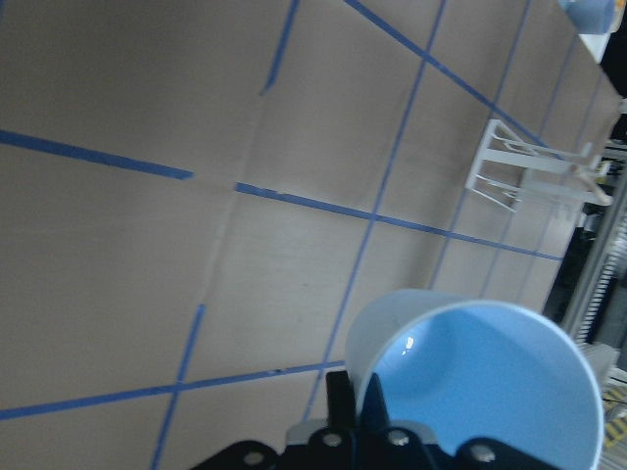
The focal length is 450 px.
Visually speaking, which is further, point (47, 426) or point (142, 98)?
point (47, 426)

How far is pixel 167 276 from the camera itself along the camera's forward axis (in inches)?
18.28

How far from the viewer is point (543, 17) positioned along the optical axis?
2.753 ft

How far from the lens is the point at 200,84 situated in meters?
0.429

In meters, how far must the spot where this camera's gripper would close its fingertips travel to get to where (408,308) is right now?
0.038

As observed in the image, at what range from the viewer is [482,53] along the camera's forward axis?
2.428ft

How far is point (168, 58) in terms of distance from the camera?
401mm

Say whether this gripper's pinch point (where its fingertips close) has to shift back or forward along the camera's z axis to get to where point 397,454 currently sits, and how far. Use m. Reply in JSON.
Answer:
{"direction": "back", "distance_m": 0.053}

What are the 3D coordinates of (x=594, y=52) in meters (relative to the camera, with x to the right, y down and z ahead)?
(0.651, -0.432, 1.059)

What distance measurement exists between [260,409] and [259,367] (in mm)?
69

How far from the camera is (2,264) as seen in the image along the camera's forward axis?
35.9 cm

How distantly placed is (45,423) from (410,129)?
571 mm

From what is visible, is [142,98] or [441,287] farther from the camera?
[441,287]

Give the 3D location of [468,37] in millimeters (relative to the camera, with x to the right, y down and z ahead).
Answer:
(236, -308, 702)

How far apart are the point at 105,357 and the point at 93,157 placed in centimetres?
19.6

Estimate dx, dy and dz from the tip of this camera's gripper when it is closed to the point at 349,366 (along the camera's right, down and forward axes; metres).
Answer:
(0.000, -0.010, 0.006)

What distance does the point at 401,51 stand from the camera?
23.87 inches

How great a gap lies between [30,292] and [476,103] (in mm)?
700

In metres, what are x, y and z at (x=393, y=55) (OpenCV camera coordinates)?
(0.102, -0.239, 0.598)

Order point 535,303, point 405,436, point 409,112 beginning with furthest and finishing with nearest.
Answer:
point 535,303 > point 409,112 > point 405,436

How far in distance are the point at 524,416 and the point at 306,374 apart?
0.516m

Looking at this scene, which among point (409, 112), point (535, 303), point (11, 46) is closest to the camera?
point (11, 46)

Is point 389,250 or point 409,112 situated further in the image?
point 389,250

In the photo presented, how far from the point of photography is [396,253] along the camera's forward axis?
0.739m

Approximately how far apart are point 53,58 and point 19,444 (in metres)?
0.338

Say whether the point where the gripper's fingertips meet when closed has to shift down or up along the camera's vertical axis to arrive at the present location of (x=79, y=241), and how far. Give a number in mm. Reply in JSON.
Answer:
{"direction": "up", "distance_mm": 54}

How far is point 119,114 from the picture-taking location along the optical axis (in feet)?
1.269
